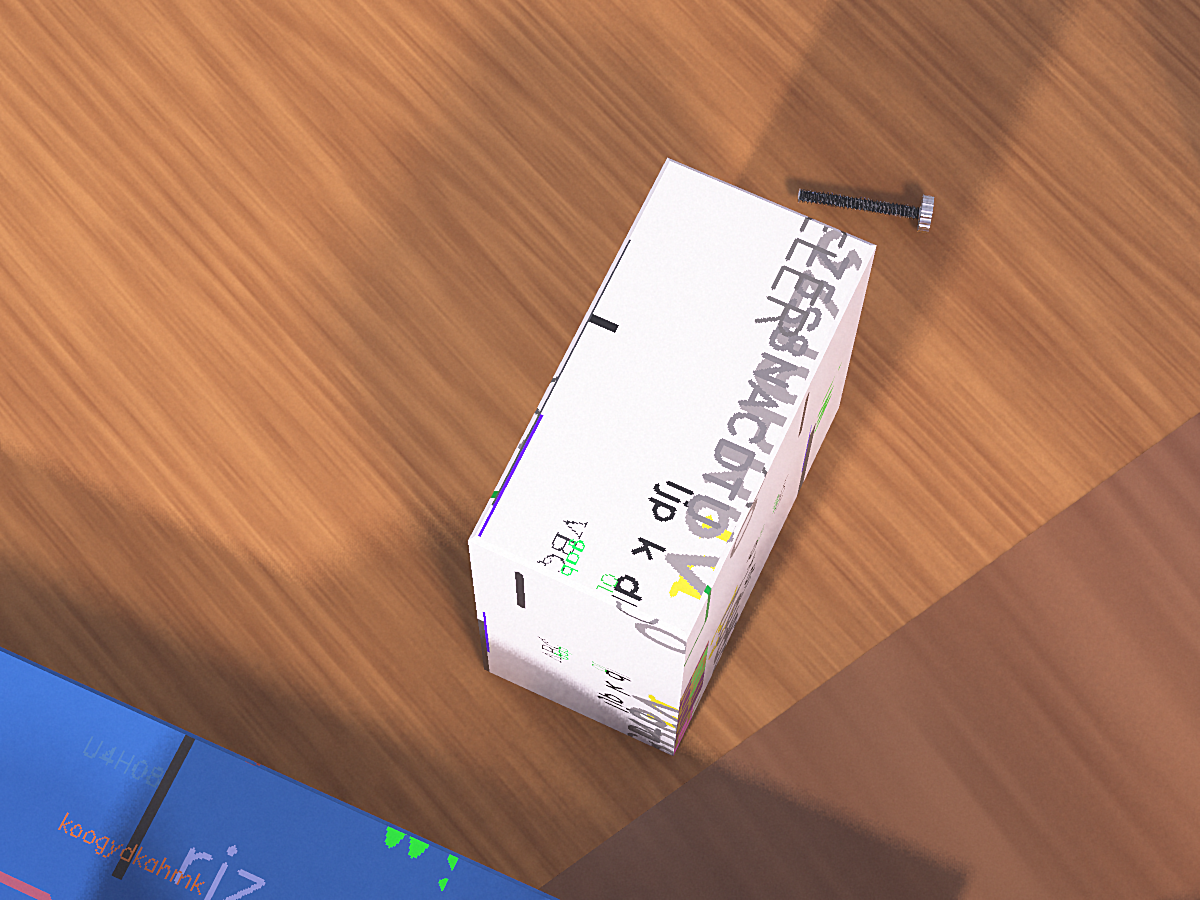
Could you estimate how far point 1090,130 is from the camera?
520mm

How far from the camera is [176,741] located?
438 mm

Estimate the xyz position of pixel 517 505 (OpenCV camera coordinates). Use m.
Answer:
(-0.013, 0.009, 0.415)

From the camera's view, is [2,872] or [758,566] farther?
[758,566]

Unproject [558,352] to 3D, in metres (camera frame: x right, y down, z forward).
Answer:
(-0.008, -0.018, 0.502)

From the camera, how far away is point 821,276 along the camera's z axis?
430 millimetres

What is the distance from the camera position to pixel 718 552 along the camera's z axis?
41.2 cm

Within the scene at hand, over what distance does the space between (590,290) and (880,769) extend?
0.107 metres

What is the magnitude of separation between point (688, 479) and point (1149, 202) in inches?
5.67

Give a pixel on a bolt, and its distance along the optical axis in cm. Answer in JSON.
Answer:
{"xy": [873, 206], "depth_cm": 50.8}

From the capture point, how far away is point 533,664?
460 millimetres

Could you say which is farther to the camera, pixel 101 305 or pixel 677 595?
pixel 101 305

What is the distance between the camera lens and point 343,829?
43.2 cm

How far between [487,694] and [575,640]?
0.046 metres

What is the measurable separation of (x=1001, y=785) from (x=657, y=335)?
109 millimetres

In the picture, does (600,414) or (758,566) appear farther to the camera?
(758,566)

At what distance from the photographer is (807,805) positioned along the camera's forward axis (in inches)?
18.49

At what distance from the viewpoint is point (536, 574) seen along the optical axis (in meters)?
0.413
